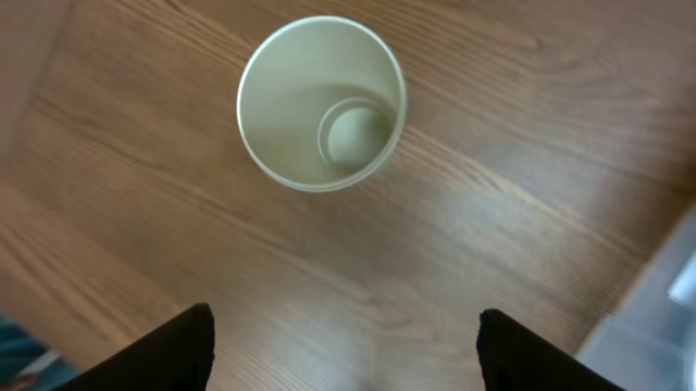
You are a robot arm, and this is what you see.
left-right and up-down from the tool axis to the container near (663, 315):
right 0.27m; down 0.15m
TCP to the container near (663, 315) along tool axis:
0.16m
